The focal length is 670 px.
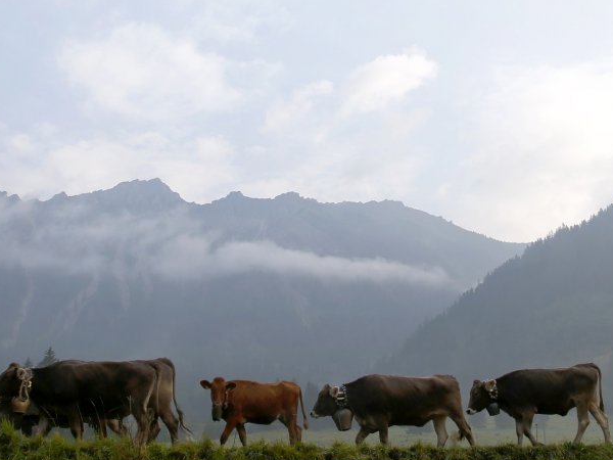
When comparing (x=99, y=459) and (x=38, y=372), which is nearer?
(x=99, y=459)

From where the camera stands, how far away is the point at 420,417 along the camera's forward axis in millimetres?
20829

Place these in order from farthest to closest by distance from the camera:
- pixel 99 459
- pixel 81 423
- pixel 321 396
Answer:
pixel 321 396
pixel 81 423
pixel 99 459

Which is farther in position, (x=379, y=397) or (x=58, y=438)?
(x=379, y=397)

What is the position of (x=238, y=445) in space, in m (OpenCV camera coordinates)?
(-1.81, 5.75, 17.86)

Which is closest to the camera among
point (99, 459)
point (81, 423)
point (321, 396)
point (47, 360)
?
point (99, 459)

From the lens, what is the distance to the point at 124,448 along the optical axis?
51.1ft

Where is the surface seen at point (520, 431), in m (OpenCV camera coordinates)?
(6.69, 6.32, 20.57)

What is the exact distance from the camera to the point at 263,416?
20.5 metres

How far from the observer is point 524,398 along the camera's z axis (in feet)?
69.9

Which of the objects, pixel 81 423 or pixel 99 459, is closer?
pixel 99 459

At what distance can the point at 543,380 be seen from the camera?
2126 centimetres

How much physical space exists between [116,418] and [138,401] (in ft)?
4.43

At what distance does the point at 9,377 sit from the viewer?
1882cm

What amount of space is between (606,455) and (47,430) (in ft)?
50.3

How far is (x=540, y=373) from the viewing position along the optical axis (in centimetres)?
2154

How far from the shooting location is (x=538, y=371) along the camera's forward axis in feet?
71.8

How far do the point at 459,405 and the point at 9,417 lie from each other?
1331 centimetres

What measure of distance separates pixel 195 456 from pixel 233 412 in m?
4.03

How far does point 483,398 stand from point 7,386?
48.1ft

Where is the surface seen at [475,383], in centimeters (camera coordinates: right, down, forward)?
(573, 522, 2236)

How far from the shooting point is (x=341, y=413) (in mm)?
21132

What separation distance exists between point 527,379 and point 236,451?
10306 millimetres
